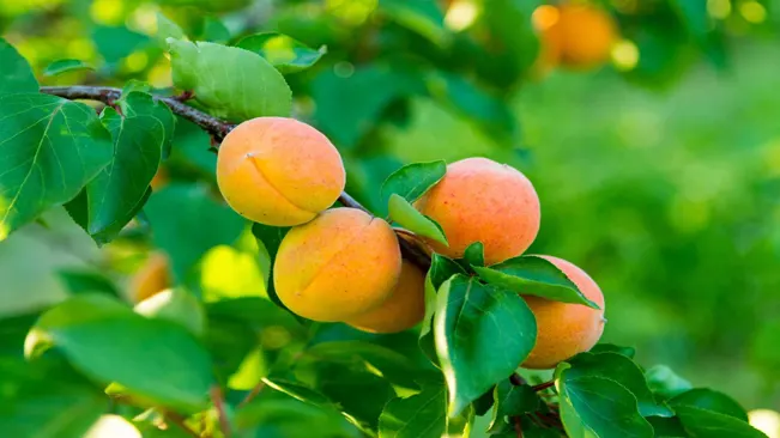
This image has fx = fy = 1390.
Q1. Seen from the camera, which is farther off, the leaf at (126, 350) or the apricot at (278, 171)?
A1. The apricot

Q2. the depth at point (266, 210) (cm)?
A2. Approximately 53 cm

Q3. What distance separates point (46, 159) from the camera (cm)?
A3. Approximately 53 cm

Q4. How far away from the viewer does point (300, 213) sit (cm)?
A4. Approximately 54 cm

Q5. Between the apricot at (278, 171) and the leaf at (126, 350), what's the distance (cm)?
A5. Approximately 12 cm

Q6. Depth to point (279, 154), please. Answer in cm.
A6. Approximately 53 cm

Q7. Next, the distance between point (300, 213) and point (46, 159). Answer in cm.
A7. Approximately 10 cm

Q8. In the actual world, point (279, 154) is how far from point (266, 210) (cm)?
A8. Approximately 2 cm

